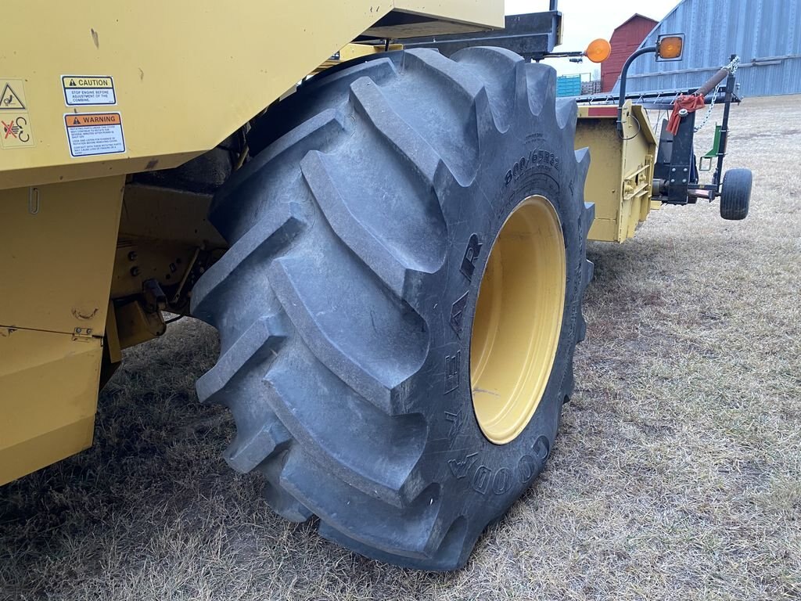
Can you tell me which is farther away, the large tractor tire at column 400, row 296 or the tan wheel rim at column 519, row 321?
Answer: the tan wheel rim
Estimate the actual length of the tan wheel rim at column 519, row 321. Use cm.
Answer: 97 cm
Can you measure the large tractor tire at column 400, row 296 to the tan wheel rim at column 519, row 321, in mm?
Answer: 1194 mm
